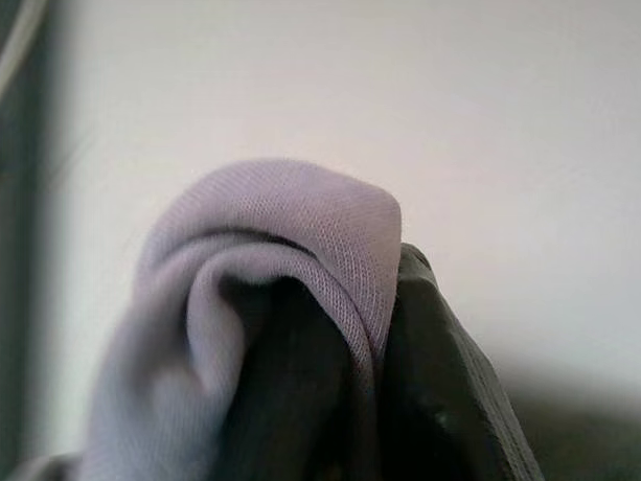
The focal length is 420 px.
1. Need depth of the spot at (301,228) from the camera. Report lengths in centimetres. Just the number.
6.4
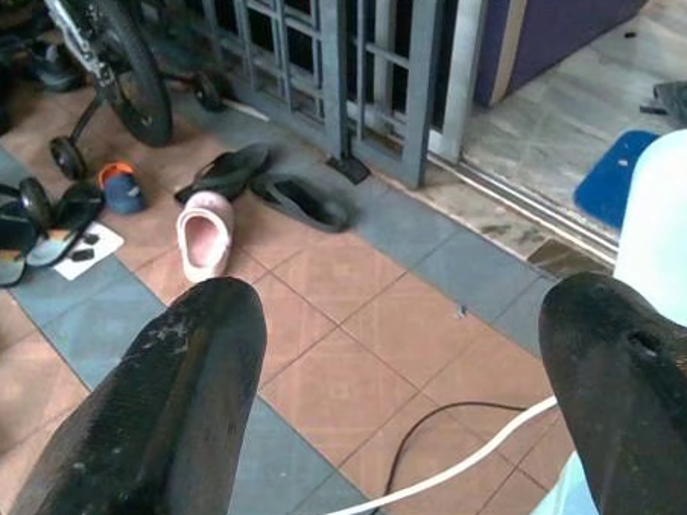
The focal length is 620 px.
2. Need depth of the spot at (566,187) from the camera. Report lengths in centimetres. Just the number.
120.5
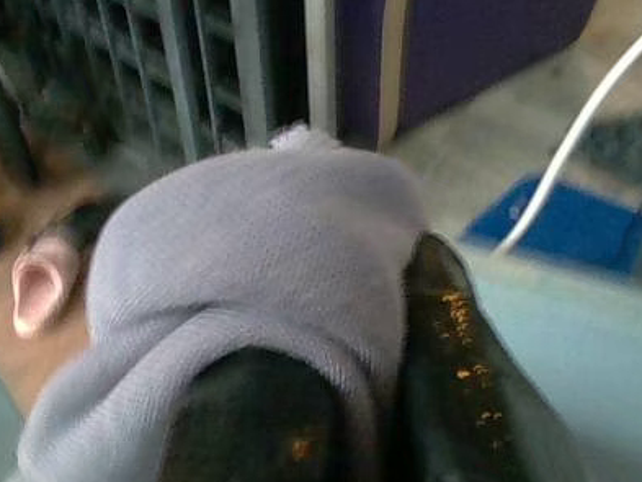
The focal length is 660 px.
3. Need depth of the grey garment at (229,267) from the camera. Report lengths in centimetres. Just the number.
7.0
